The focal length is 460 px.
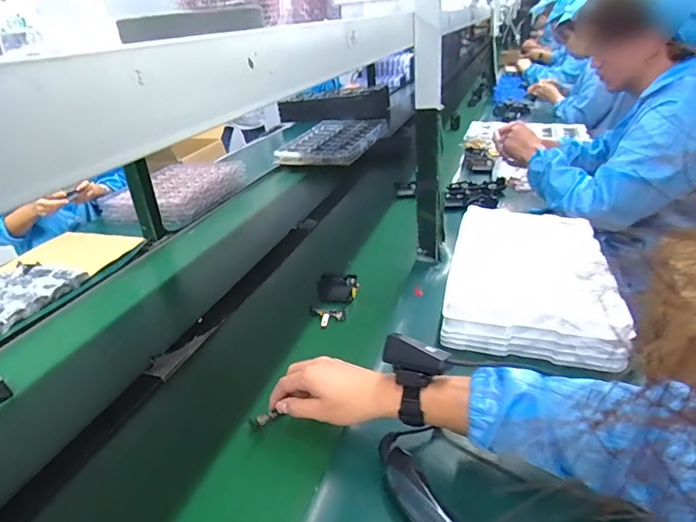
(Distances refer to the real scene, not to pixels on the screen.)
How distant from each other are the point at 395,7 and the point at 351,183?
1.986 ft

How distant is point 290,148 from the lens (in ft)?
5.65

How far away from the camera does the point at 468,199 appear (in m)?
1.18

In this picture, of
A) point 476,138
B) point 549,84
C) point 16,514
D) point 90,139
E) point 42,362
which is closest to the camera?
point 90,139

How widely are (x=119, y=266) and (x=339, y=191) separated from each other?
76.7 centimetres

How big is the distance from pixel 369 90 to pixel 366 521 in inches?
94.33

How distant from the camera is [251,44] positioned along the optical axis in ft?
1.02

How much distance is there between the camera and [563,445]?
0.43 metres

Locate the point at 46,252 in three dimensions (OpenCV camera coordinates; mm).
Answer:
(-735, -20, 1096)

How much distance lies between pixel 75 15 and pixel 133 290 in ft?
1.97

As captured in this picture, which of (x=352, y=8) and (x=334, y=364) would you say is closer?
(x=334, y=364)

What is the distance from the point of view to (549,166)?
1.09m

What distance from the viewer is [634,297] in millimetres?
1114

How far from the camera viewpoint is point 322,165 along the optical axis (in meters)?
1.59

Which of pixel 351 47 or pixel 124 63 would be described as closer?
pixel 124 63

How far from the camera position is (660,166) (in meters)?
0.94

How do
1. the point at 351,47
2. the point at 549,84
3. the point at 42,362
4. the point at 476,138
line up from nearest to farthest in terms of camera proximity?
the point at 351,47
the point at 42,362
the point at 476,138
the point at 549,84

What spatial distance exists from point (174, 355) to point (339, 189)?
978 mm

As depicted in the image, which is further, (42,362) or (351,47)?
(42,362)

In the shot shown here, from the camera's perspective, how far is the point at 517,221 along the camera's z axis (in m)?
1.00

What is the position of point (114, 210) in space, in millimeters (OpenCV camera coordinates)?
(-679, -148, 1320)

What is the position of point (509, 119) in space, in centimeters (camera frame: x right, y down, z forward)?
(64.5, -56.7, 188.4)

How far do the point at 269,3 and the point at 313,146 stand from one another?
28.25 inches
